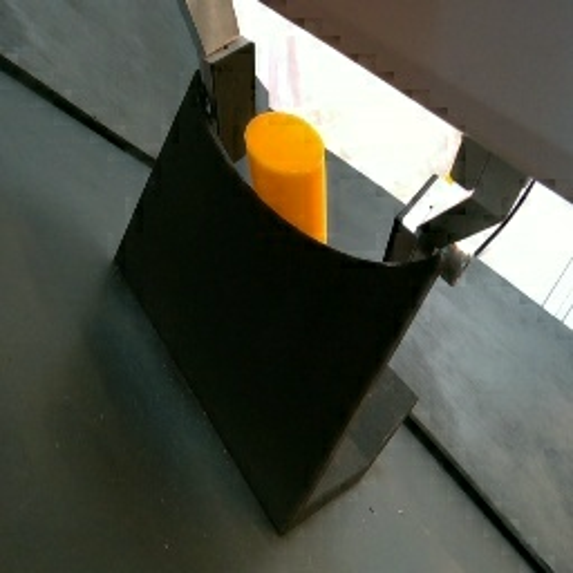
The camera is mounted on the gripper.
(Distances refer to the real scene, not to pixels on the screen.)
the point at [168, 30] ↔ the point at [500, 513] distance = 489 mm
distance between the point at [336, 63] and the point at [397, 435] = 558 mm
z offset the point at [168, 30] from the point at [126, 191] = 158 mm
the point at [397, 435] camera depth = 263 mm
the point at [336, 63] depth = 652 mm
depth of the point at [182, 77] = 429 mm
